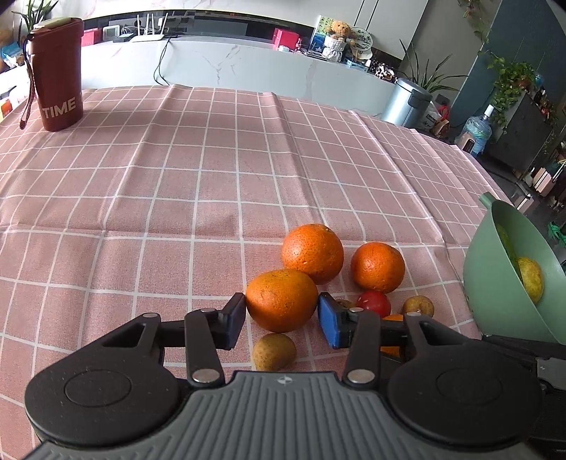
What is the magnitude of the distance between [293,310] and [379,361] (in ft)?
0.24

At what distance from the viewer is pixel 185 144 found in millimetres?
278

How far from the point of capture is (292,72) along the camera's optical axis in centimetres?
140.6

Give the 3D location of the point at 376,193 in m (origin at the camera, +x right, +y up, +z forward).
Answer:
(0.113, 0.052, 0.307)

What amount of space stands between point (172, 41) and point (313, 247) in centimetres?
157.4

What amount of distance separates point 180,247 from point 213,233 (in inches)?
1.14

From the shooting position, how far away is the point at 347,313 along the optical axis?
110mm

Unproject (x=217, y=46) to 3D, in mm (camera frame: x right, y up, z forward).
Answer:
(-381, 1078, 1188)

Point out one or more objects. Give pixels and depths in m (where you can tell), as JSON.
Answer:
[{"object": "red cup", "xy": [58, 88]}, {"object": "cloth", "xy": [176, 176], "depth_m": 0.240}]

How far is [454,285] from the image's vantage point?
0.24 metres

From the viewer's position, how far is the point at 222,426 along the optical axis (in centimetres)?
4.3

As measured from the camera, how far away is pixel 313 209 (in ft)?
0.83

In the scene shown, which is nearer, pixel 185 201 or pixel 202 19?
pixel 185 201

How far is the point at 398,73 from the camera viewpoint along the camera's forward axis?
1.64 metres

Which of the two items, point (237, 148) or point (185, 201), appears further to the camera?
point (237, 148)

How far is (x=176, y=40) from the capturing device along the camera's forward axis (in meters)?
1.10

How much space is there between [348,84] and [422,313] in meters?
1.75

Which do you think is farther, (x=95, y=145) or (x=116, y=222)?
(x=95, y=145)
